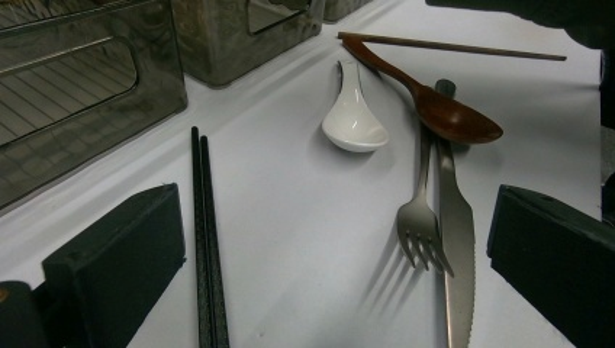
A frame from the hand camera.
Compute the depth of pixel (473,148) in camera coordinates. I need it in centimetres. Number only.
22.2
Compute the depth of pixel (569,151) in camera coordinates. I need it in centimetres. Number only.
23.2
Compute the depth of pixel (521,105) in camera coordinates. I need it in centimetres. Number only.
26.9
Compute the depth of pixel (466,250) in camera coordinates. I need it in centimetres. Number only.
16.3
Compute the depth of pixel (463,131) in camera coordinates. I need it in centimetres. Number only.
20.1
